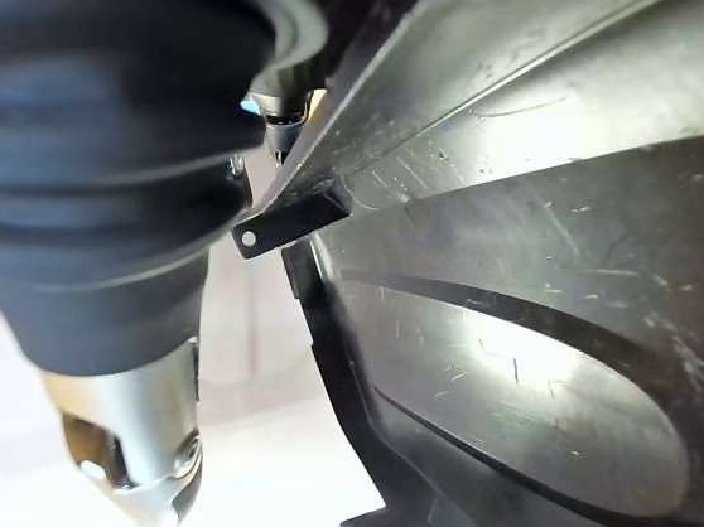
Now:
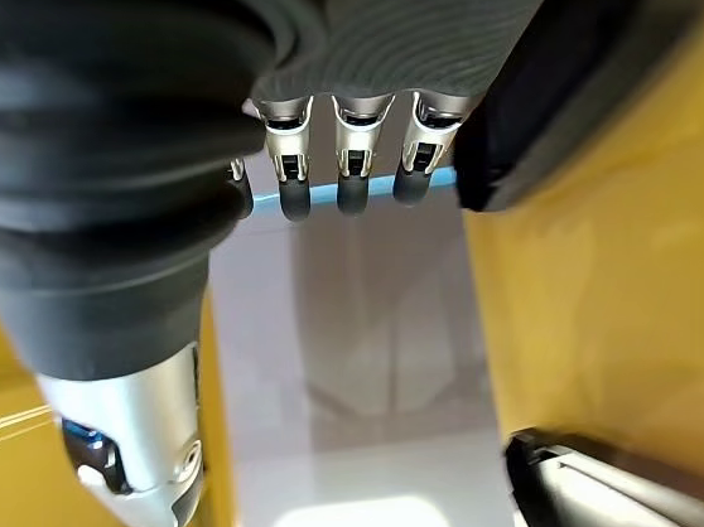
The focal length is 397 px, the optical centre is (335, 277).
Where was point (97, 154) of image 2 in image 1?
on the gripper
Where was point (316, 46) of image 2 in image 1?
on the gripper
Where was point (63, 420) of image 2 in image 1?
on the gripper
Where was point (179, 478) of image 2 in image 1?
on the gripper
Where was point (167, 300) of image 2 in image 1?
on the gripper
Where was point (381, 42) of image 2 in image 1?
moved
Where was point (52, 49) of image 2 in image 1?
on the gripper
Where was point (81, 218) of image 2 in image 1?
on the gripper
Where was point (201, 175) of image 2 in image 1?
on the gripper
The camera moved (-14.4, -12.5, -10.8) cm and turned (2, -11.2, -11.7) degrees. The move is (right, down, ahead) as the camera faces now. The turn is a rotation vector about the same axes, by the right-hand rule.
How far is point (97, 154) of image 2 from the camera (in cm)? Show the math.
In image 1: it moves with the camera, so can't triangulate
Depth ≈ 5.1 cm
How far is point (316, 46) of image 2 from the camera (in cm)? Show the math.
In image 1: it moves with the camera, so can't triangulate
Depth ≈ 6.8 cm
